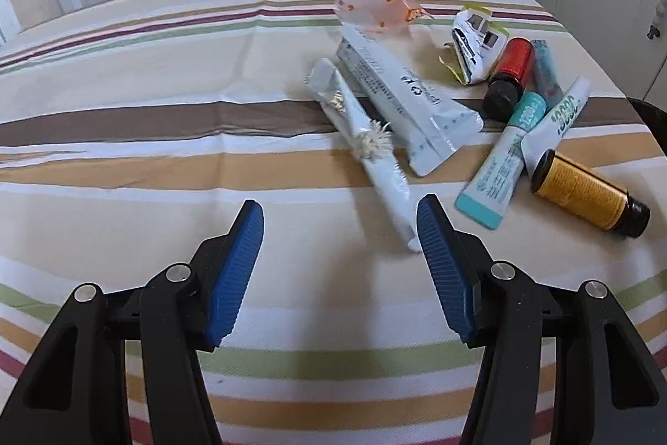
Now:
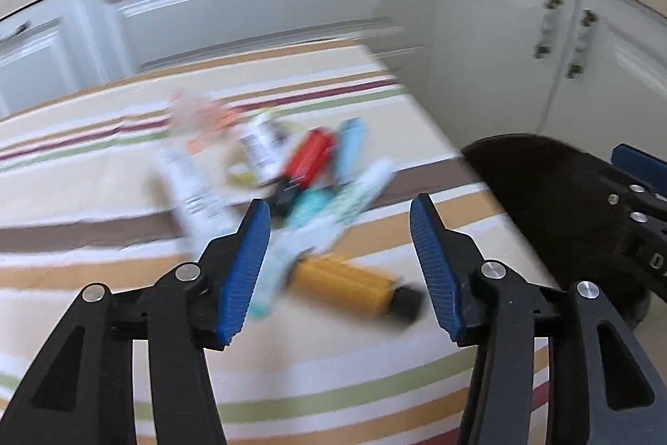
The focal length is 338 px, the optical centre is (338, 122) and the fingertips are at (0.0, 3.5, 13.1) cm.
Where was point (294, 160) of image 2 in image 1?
[509, 62]
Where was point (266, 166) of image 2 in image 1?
[477, 64]
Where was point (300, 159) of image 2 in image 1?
[514, 61]
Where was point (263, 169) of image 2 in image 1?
[474, 66]
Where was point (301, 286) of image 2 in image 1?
[546, 188]
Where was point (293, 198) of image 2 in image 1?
[517, 98]
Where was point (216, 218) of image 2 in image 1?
[440, 103]
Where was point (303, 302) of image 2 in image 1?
[535, 211]
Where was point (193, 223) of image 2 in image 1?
[416, 107]
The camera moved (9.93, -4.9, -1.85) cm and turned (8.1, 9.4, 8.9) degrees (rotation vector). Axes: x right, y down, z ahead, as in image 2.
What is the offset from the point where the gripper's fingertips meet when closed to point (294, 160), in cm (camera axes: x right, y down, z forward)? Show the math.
Match in image 1: (509, 62)
Lens distortion: too large to triangulate
Depth: about 22.7 cm
Right of the camera = (x - centre x) * depth / focal length = (294 - 338) * 22.7 / 338 = -3.0 cm
Down from the camera = (y - centre y) * depth / focal length = (160 - 122) * 22.7 / 338 = 2.6 cm
Offset = (right, down, depth) - fingertips = (-3.0, 2.6, 22.7) - (0.0, 3.5, 13.1) = (-3.0, -0.9, 9.6) cm
Is that point where the fingertips would close? no
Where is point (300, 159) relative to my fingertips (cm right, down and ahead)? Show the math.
Match in image 1: (514, 61)
Lens distortion: too large to triangulate
Depth: about 22.9 cm
Right of the camera = (x - centre x) * depth / focal length = (300 - 338) * 22.9 / 338 = -2.6 cm
Down from the camera = (y - centre y) * depth / focal length = (159 - 122) * 22.9 / 338 = 2.5 cm
Offset = (right, down, depth) - fingertips = (-2.6, 2.5, 22.9) - (0.0, 3.5, 13.1) = (-2.6, -1.0, 9.8) cm
Is that point where the fingertips would close? no
